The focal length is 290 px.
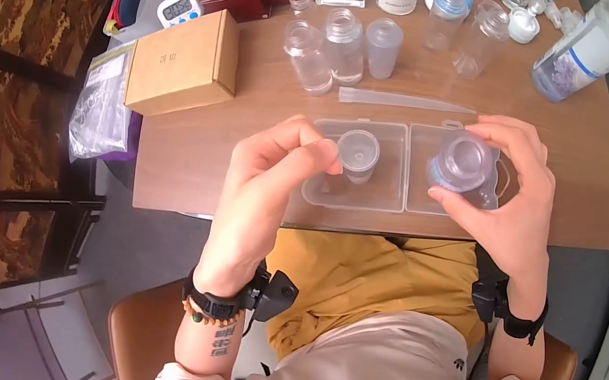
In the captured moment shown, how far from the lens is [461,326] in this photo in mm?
427

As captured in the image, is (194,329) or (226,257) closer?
(226,257)

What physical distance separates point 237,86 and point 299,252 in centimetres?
27.3

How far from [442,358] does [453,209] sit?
0.316 m

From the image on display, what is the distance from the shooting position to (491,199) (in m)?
0.277

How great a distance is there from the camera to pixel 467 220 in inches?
8.50

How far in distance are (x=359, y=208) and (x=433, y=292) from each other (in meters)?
0.260

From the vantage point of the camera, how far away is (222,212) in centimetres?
20.2

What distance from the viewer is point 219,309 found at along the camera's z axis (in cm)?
24.3

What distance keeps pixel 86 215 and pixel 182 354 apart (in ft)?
3.781

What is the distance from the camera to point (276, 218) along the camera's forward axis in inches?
7.42

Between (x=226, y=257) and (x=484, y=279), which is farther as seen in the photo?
(x=484, y=279)

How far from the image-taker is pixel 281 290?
10.13 inches

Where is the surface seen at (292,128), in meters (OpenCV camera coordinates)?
(-0.009, -0.046, 0.214)

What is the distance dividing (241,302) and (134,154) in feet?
0.901

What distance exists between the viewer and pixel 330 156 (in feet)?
0.660

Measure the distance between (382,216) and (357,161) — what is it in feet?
0.355

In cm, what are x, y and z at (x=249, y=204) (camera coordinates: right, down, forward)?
(-3.6, 0.9, 18.6)

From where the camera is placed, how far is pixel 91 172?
1.050m

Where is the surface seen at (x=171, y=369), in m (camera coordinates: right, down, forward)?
(-0.180, 0.234, 0.302)
